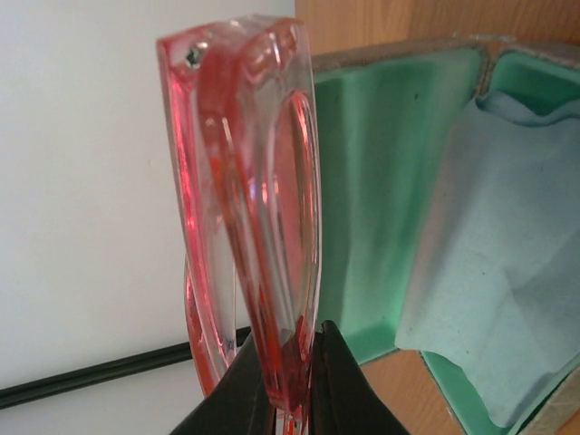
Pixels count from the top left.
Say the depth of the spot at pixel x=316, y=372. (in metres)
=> 0.072 m
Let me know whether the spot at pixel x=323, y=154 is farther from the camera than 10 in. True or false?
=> False
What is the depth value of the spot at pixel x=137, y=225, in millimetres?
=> 515 mm
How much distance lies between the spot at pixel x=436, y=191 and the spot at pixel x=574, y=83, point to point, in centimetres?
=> 5.8 cm
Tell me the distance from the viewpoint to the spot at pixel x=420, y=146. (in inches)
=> 5.1 in
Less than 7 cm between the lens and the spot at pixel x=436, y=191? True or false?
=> False
